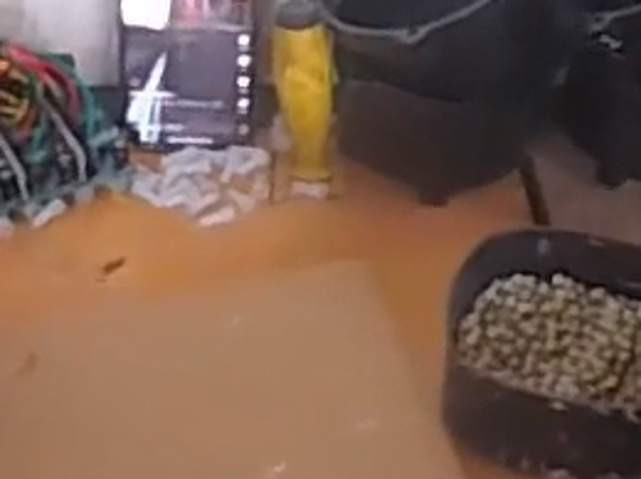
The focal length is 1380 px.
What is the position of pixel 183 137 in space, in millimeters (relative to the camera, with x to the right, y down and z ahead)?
(-80, -59, 807)

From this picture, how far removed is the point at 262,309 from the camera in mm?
699

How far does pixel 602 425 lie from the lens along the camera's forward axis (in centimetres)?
57.9

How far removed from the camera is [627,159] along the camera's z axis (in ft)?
2.422

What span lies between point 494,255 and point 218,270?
0.500ft

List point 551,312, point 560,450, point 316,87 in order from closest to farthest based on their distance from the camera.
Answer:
point 560,450 < point 551,312 < point 316,87

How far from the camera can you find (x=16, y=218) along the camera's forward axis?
2.474 feet

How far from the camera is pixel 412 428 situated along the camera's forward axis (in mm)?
624

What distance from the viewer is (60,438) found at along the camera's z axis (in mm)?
622

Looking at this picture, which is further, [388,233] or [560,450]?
[388,233]

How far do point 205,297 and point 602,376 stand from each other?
8.14 inches

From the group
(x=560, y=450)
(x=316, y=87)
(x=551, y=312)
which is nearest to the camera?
(x=560, y=450)

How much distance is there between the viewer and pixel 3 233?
0.749 m

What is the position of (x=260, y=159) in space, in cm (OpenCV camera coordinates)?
(-3.5, -4.6, 80.4)

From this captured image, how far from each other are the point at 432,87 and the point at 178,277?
0.174m

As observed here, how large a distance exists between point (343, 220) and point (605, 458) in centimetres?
23.4

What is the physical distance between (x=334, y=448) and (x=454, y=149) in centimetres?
22.7

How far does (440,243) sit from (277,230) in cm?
8.9

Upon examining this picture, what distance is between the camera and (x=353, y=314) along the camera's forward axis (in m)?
0.691

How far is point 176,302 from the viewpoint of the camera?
707mm

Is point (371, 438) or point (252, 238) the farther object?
point (252, 238)

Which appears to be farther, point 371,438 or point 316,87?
point 316,87

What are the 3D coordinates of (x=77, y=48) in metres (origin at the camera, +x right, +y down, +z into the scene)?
(-0.147, -0.116, 0.844)
